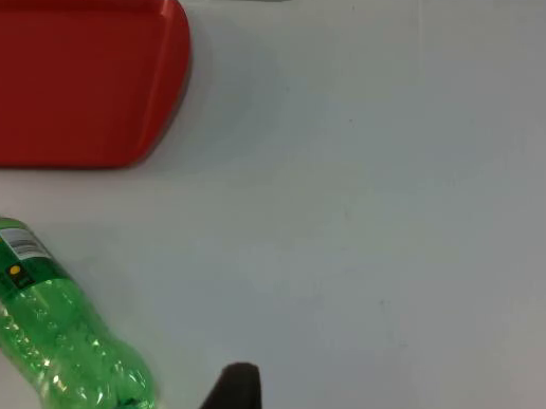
**Question:** How much distance separates the camera from the point at (95, 153)?
**Answer:** 22.2 inches

**Question:** How far is it from the point at (442, 309) over to the point at (22, 61)?
**Answer:** 18.6 inches

**Question:** What distance separates the point at (508, 86) from the point at (95, 153)?
**Answer:** 15.1 inches

**Question:** Give the depth of the point at (508, 86) relative to the camera.
**Answer:** 24.1 inches

**Question:** Quick check: how far is the point at (152, 166) from the point at (171, 373)?
**Answer:** 7.8 inches

